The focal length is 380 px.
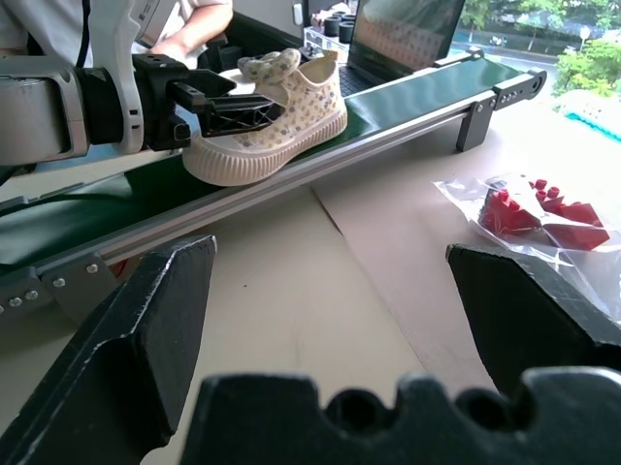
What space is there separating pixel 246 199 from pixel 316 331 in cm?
13.4

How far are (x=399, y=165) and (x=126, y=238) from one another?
0.908 ft

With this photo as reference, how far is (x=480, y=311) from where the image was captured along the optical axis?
0.086 metres

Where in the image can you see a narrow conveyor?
(389, 107)

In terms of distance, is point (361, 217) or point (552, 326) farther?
point (361, 217)

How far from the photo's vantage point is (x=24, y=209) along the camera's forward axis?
306 millimetres

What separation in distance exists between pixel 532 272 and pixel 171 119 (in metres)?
0.252

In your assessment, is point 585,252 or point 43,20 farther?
point 43,20

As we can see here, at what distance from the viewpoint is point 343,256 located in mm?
327

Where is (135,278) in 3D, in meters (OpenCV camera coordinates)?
(-0.031, 0.008, 0.069)

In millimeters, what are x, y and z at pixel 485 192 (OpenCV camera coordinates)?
(174, -43, 380)

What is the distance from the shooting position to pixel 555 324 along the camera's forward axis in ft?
0.208

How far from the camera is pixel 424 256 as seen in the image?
0.319 metres

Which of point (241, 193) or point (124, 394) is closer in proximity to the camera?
point (124, 394)

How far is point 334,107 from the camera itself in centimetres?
34.9

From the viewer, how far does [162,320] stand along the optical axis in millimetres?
65

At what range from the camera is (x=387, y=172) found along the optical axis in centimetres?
40.2

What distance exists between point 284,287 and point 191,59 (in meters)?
0.660
